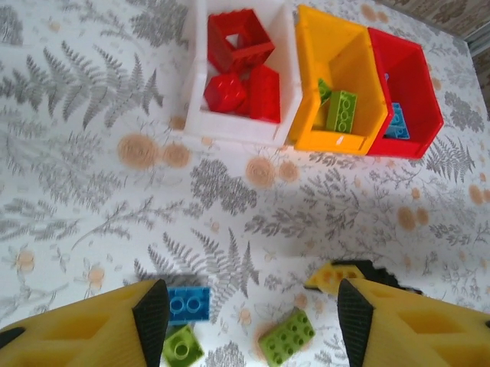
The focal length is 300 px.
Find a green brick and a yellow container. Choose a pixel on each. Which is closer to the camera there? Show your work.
Green brick: pixel (285, 340), depth ≈ 31.8 cm
Yellow container: pixel (335, 53), depth ≈ 46.0 cm
Comparison: 31.8 < 46.0
Answer: green brick
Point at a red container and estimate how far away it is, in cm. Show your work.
Location: (400, 59)
Opposite edges: (405, 157), (406, 40)
Size in pixels = √((406 − 405)² + (157 − 40)²) = 117 px
Physical size ≈ 18.3 cm
Depth = focal length × physical size ÷ size in pixels = 300 × 18.3 ÷ 117 = 46.9 cm
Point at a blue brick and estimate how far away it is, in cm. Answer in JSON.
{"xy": [189, 301], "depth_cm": 28.1}
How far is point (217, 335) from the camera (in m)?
0.303
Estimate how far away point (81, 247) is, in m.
0.273
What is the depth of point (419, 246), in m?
0.464
